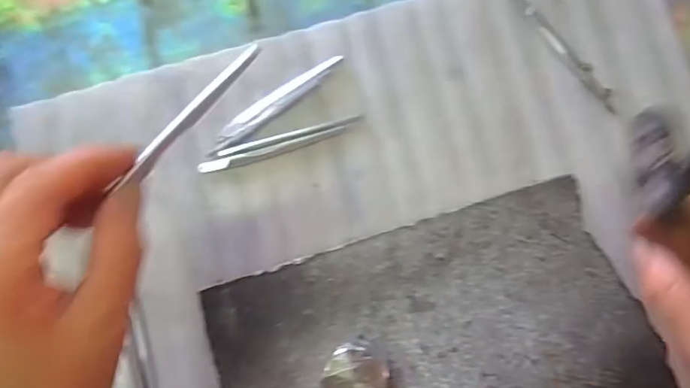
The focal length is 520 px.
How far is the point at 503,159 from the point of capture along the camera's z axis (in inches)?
13.95

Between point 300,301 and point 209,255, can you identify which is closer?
point 300,301

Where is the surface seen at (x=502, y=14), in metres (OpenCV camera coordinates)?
(0.111, -0.126, 0.366)

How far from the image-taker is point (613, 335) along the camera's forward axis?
287mm

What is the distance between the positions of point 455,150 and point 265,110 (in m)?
0.13

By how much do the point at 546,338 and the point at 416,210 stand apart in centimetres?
11.4

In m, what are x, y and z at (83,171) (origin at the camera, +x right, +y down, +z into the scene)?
(-0.103, -0.009, 0.204)

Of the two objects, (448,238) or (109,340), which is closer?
(109,340)

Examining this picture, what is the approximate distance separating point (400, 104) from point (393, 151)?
3.3cm

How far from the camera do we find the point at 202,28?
38.2cm

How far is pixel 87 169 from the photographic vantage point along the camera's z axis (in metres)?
0.20

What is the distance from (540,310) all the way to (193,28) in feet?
0.99

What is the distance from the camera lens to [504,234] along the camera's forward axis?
0.976 ft

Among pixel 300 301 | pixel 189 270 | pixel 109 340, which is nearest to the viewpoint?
pixel 109 340

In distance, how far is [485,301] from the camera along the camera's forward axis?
11.53 inches

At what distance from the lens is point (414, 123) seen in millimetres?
359

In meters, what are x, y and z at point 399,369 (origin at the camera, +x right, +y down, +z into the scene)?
(0.031, 0.098, 0.291)

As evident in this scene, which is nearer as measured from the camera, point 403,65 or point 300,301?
point 300,301

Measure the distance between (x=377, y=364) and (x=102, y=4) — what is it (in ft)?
1.06

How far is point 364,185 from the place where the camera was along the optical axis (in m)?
0.36

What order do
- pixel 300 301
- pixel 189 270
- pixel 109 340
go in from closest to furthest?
pixel 109 340 → pixel 300 301 → pixel 189 270

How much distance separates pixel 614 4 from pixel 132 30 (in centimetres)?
34.4

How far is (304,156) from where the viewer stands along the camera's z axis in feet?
1.19
